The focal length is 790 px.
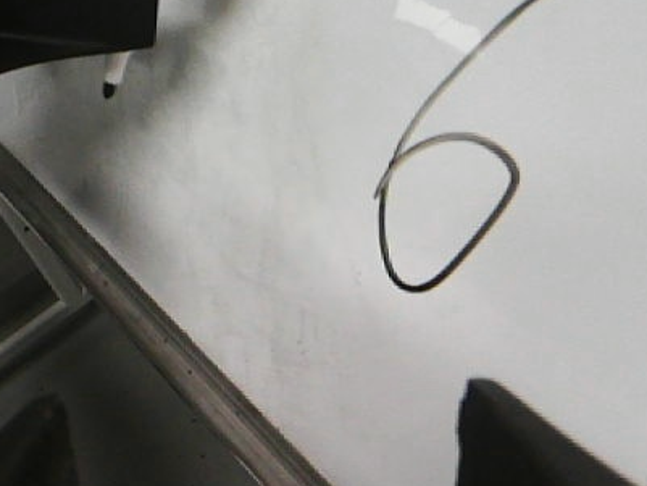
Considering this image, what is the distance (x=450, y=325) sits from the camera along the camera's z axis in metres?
0.240

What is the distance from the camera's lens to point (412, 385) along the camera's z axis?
0.820ft

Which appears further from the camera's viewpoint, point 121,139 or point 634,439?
point 121,139

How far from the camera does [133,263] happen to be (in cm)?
34.4

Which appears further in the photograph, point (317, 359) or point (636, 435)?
point (317, 359)

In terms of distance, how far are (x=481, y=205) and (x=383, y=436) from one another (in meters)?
0.082

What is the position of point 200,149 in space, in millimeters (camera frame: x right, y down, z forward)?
(-49, -37, 310)

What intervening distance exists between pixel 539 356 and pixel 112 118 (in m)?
0.218

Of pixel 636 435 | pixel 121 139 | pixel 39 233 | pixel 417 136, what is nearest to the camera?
pixel 636 435

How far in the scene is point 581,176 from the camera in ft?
0.695

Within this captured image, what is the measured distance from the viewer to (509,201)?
0.225 metres

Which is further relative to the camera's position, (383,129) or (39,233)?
(39,233)

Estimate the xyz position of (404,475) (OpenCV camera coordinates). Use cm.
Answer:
(2.5, 7.3, 25.3)

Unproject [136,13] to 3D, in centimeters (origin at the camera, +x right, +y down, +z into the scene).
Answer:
(-6.1, -7.5, 25.5)

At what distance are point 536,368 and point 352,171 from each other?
0.085 m

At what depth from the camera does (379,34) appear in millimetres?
251

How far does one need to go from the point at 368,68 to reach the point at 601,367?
4.45 inches

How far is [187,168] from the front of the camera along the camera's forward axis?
1.037 feet

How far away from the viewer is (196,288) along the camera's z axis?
1.040ft

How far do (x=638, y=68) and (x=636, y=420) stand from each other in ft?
0.287

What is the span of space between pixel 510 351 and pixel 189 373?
141mm

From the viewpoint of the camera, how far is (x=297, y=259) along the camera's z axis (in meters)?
0.279

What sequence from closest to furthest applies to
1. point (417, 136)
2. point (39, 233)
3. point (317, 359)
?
point (417, 136)
point (317, 359)
point (39, 233)
